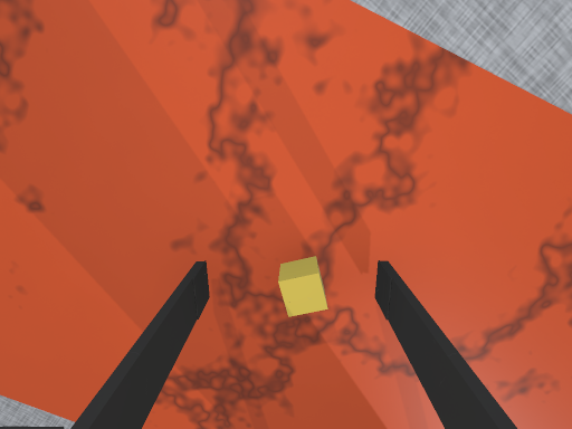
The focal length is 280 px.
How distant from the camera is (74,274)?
0.15 metres

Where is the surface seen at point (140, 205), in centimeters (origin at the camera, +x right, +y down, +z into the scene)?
(-7.4, -0.5, 13.9)

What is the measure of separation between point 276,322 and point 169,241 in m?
0.07

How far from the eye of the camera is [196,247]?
0.14 m

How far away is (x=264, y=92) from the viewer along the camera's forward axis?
123 mm

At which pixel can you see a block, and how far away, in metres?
(302, 286), 0.126 metres

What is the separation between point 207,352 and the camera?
161 mm

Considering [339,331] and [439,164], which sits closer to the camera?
[439,164]

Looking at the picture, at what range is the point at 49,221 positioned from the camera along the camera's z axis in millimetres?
144

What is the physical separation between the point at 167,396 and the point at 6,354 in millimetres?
100

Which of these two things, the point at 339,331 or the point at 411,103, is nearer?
the point at 411,103

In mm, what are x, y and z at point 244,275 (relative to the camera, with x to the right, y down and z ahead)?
(-22, 33, 147)

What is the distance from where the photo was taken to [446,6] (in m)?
0.11

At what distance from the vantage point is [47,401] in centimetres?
17.5

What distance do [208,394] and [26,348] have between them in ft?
0.37

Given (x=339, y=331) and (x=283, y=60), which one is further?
(x=339, y=331)

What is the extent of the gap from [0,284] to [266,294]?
150mm

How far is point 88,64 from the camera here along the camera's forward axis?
12.3cm
